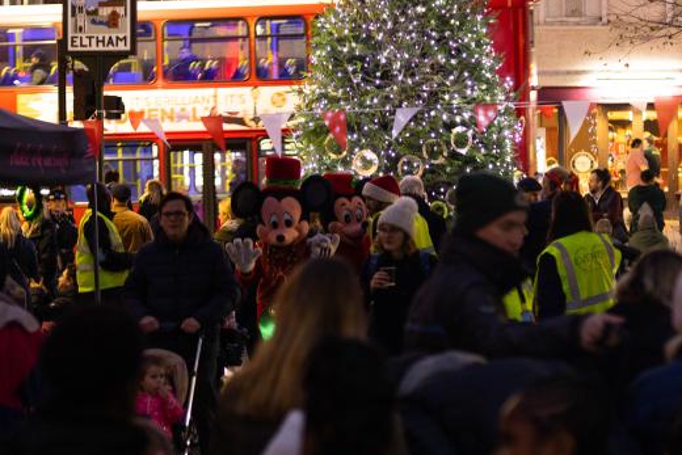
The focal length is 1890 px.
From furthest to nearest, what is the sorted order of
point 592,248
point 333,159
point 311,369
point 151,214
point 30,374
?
point 333,159 → point 151,214 → point 592,248 → point 30,374 → point 311,369

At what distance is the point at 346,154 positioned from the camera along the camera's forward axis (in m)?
31.4

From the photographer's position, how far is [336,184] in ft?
52.7

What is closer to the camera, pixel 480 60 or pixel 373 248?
pixel 373 248

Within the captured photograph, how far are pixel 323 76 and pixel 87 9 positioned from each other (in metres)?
17.6

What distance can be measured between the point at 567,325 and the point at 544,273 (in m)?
4.48

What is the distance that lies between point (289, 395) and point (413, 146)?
2782 centimetres

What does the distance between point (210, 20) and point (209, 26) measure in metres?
0.11

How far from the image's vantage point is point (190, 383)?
12.5m

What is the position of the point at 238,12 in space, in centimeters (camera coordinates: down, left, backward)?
(-367, 176, -3220)

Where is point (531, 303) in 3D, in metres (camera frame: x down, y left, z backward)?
(0.41, -1.04, -10.40)

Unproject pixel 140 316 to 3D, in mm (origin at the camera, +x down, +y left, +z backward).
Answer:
(572, 1282, -12117)

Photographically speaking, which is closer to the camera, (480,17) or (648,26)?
(480,17)

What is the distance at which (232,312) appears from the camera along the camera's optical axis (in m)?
13.2

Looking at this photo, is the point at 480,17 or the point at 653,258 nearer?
the point at 653,258

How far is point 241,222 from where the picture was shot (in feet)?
59.2

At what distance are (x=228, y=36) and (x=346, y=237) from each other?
18.3 meters

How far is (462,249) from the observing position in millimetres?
6768

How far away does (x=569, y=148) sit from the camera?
130 ft

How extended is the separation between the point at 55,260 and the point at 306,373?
16482 millimetres

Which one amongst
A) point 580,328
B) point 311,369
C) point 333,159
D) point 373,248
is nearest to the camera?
point 311,369

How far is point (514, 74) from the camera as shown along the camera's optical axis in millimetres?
34471

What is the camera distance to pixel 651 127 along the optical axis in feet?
133
